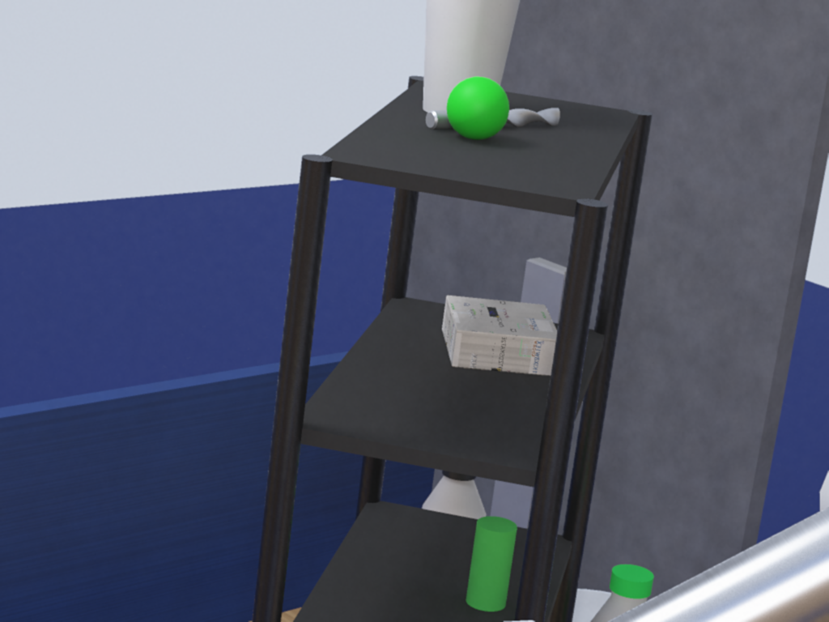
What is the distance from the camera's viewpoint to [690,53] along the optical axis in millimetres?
3308

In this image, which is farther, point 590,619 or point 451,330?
point 590,619

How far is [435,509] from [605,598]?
0.17 m

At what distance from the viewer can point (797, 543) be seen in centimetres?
96.7

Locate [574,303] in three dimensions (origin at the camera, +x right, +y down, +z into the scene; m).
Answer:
(0.092, -0.004, 1.130)

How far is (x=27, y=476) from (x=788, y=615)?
2.754 feet

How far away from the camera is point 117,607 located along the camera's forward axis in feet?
5.71

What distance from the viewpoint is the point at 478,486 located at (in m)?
3.80

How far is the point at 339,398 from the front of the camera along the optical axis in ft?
4.11

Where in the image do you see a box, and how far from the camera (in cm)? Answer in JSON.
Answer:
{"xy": [499, 335], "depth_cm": 133.7}

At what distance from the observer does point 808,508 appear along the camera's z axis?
4.61 m

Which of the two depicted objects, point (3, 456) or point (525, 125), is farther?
point (3, 456)

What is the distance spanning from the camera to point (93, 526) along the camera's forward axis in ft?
5.56

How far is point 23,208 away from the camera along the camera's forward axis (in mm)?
6331

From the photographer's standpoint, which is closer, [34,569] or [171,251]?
[34,569]

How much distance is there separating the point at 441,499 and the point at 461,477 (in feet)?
0.09

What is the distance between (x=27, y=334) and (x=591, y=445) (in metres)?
3.83

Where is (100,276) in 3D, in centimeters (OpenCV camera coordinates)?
(-90.8, -10.0, 571.2)
